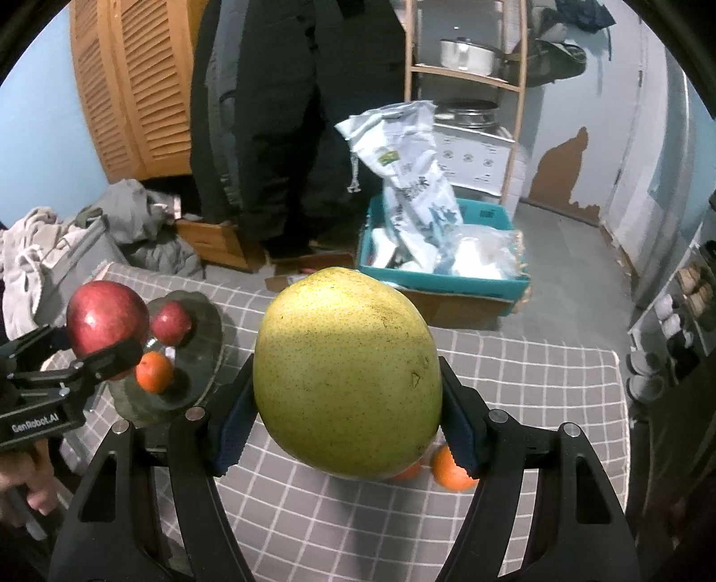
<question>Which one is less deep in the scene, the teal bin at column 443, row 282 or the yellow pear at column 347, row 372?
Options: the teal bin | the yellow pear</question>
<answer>the yellow pear</answer>
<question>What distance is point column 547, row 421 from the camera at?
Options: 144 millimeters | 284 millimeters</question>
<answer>284 millimeters</answer>
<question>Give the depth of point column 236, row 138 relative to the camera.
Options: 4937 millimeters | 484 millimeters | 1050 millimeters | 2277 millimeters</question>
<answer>484 millimeters</answer>
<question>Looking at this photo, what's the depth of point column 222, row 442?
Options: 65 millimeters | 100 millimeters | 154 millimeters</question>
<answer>65 millimeters</answer>
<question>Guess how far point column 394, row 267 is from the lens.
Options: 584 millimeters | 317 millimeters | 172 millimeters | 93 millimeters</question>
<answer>584 millimeters</answer>
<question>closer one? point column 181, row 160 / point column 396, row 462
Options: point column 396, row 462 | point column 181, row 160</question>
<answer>point column 396, row 462</answer>
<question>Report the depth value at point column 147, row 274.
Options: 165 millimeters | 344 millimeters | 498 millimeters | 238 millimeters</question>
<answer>498 millimeters</answer>
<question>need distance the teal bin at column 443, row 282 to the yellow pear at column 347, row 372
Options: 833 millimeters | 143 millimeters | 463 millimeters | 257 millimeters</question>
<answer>463 millimeters</answer>
